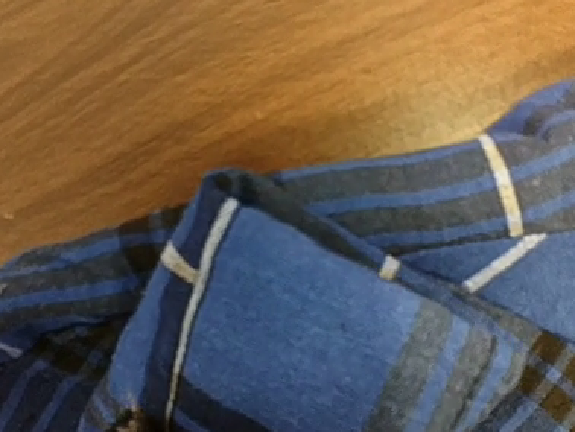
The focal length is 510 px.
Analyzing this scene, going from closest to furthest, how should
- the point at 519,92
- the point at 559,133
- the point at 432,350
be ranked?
the point at 432,350
the point at 559,133
the point at 519,92

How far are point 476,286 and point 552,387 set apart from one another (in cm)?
3.0

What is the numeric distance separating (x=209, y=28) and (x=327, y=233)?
8.8 cm

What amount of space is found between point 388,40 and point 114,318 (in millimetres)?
102

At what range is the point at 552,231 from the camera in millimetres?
100

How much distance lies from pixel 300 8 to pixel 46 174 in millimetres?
96

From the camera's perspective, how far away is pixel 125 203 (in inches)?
5.80

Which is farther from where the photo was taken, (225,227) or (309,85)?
(309,85)

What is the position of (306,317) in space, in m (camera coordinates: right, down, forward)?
(0.003, 0.016, 0.081)

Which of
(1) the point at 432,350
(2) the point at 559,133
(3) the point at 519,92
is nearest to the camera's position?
(1) the point at 432,350

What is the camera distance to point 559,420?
0.316ft

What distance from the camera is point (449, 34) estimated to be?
0.133 metres

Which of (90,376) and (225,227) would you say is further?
(90,376)

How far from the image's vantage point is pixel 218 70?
0.145 meters

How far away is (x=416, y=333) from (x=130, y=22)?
0.429ft

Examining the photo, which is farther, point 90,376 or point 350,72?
point 350,72

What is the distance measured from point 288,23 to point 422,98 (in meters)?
0.045

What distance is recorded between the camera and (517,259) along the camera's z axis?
0.333ft

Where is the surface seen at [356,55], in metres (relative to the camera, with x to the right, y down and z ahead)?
(0.020, -0.045, 0.137)

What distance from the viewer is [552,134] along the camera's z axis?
10.2 centimetres

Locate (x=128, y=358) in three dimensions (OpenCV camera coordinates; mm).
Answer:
(-30, 27, 91)

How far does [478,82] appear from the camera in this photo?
131 mm

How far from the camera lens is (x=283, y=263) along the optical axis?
0.082m
